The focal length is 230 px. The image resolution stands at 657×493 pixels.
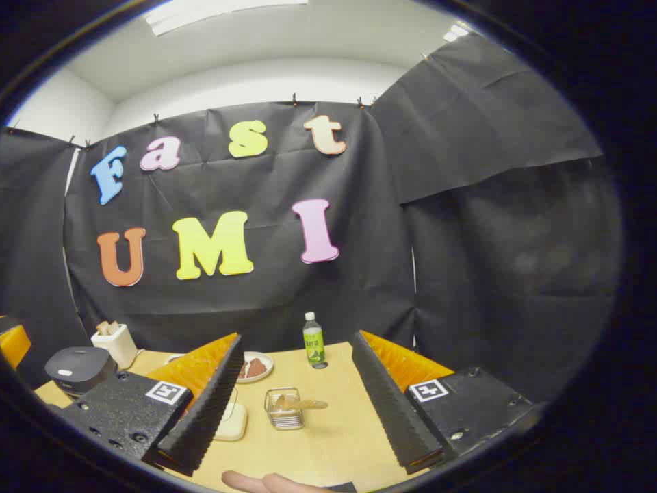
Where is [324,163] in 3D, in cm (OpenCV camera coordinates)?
(-0.7, -47.1, 103.0)

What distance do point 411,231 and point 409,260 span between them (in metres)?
0.164

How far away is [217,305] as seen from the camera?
83.0 centimetres

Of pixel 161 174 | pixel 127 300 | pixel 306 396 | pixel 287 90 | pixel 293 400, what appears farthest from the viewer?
pixel 287 90

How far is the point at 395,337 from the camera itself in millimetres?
1010

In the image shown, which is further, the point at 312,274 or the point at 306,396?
the point at 312,274

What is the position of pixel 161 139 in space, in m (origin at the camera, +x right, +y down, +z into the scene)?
(-0.866, -0.684, 0.782)

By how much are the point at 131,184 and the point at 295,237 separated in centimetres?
92.2

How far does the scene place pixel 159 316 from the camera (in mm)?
735

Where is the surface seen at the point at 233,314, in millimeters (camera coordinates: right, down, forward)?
(-406, 340, 843)

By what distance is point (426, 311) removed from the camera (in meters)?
0.968

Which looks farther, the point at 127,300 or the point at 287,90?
the point at 287,90

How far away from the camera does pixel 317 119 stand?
1.054 m

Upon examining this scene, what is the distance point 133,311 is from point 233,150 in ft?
3.455

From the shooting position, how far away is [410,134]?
0.896m

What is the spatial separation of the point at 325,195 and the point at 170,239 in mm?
767

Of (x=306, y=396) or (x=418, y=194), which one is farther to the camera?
(x=418, y=194)

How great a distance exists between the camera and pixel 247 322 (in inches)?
33.63

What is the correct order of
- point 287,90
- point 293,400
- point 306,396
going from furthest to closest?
1. point 287,90
2. point 306,396
3. point 293,400

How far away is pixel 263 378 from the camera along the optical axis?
0.571 metres

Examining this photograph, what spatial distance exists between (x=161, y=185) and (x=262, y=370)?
1044 mm

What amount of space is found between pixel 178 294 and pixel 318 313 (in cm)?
65.2

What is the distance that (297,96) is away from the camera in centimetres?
107.1
